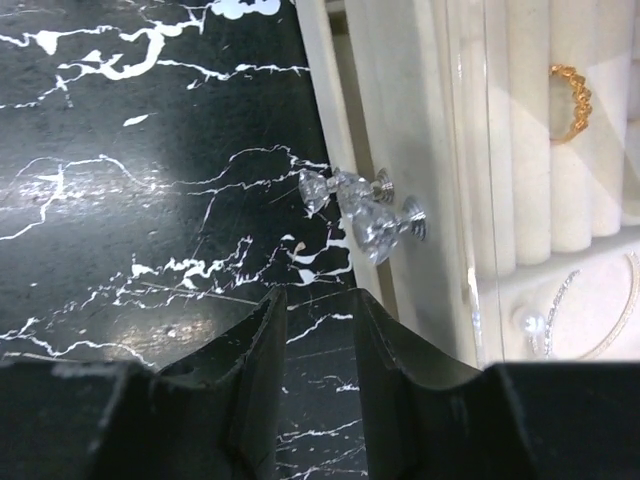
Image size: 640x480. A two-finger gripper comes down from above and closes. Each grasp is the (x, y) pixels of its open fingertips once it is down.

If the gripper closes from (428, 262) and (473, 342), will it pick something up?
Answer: No

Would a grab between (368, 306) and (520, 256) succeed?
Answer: Yes

